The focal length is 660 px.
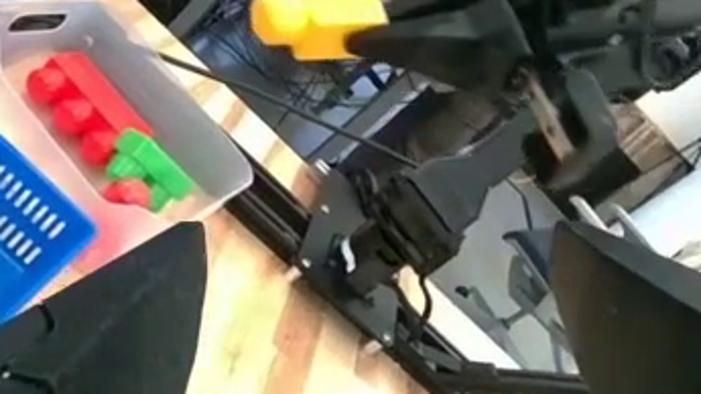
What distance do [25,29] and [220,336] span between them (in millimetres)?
269

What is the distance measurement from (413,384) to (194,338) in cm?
59.7

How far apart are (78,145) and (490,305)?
2476 millimetres

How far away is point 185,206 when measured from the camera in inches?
19.39

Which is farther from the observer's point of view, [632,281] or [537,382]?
[537,382]

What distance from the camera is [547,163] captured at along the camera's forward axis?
314mm

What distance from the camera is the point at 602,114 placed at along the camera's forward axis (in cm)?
28.7

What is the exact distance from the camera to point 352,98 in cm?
294.4

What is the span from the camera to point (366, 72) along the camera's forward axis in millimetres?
2982

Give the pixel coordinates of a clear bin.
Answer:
(112,72)

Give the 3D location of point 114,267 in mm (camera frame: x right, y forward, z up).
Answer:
(-31, 86, -9)

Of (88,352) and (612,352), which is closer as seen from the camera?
(88,352)

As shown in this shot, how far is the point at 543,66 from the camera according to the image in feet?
1.034

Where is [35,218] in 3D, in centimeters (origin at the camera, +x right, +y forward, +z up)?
(-19.1, 39.5, -1.3)

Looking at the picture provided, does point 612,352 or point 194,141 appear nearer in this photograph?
point 612,352

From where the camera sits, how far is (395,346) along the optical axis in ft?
2.163

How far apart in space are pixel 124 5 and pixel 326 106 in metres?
2.108

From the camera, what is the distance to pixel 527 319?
265.8 cm
